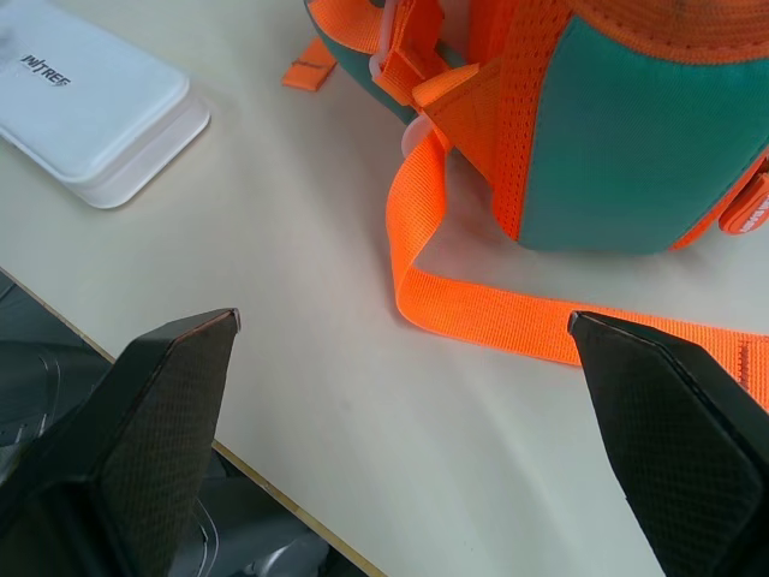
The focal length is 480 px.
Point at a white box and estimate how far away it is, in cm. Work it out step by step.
Location: (90, 102)
Endpoints: (30, 158), (121, 40)
Span in pixels = √((121 − 30)² + (158 − 40)²) = 149 px
True span ≈ 8.2 cm
Distance = focal length × true span ÷ span in pixels = 480 × 8.2 ÷ 149 = 26.4 cm
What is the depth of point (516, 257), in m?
0.193
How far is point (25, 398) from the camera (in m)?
0.457
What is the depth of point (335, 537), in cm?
16.6
